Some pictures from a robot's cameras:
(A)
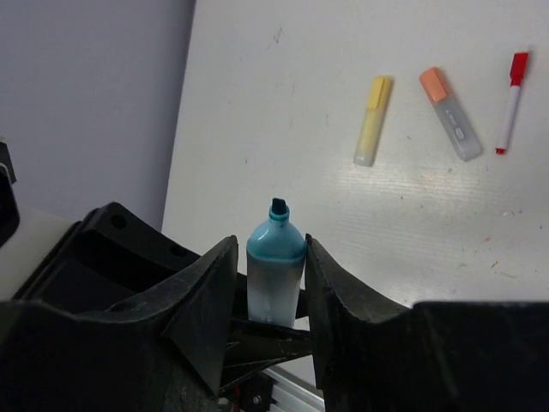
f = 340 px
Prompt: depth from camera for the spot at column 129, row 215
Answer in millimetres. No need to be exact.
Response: 170 mm

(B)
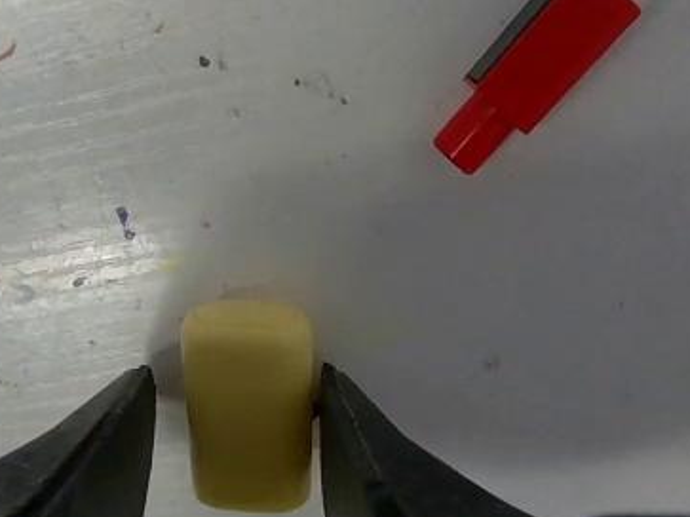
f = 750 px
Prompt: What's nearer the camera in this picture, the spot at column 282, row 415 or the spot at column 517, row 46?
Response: The spot at column 517, row 46

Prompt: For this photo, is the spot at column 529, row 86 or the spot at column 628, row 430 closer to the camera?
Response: The spot at column 529, row 86

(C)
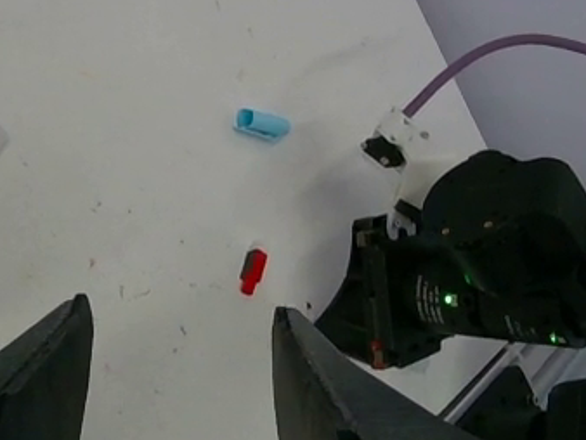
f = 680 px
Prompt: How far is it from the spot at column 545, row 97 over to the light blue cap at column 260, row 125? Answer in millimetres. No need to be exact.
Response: 378 mm

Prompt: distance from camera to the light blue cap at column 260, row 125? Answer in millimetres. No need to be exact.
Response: 538 mm

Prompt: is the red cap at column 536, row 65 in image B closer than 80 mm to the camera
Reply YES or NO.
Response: NO

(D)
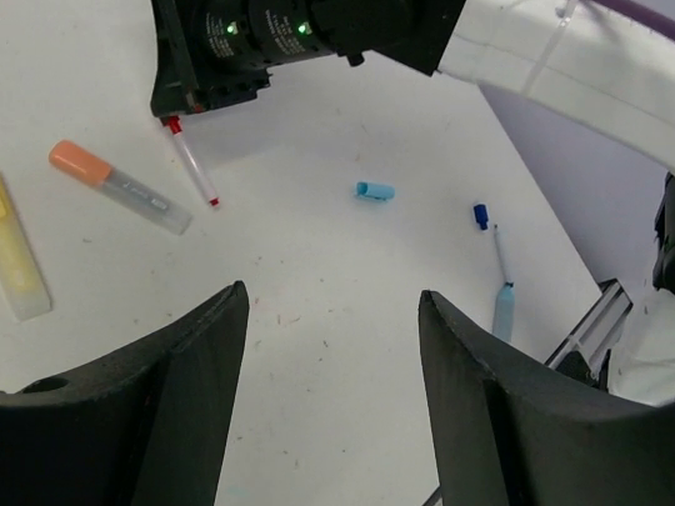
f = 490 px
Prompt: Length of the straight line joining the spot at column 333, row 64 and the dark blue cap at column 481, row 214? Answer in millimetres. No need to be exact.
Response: 272 mm

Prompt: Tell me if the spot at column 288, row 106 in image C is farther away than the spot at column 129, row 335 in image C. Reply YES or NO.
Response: YES

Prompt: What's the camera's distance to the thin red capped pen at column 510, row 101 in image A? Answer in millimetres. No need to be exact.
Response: 353 mm

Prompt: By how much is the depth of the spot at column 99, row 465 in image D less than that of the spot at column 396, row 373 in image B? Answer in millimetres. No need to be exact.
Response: 85 mm

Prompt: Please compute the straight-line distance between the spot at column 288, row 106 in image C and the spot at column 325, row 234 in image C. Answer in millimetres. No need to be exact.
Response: 115 mm

